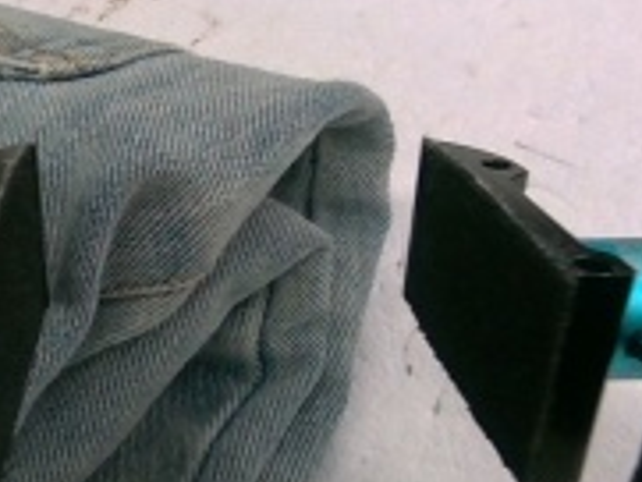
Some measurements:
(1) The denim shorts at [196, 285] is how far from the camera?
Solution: 11.7 centimetres
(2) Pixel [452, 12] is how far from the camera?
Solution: 22.0 centimetres
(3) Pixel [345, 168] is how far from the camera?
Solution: 15.1 centimetres
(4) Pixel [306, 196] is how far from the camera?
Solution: 14.9 centimetres
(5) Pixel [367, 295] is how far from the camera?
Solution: 16.1 centimetres
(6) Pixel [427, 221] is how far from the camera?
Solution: 11.0 centimetres
